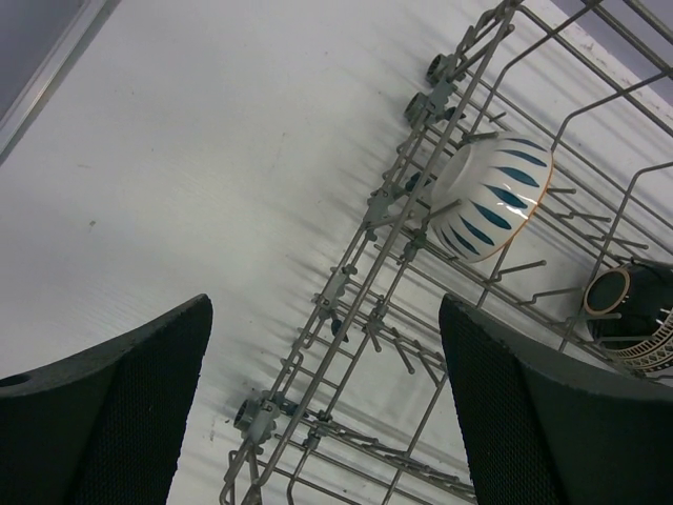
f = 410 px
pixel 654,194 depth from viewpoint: 49 centimeters.
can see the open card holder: NO.
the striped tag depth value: Not in view.
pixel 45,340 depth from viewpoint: 34 centimeters.
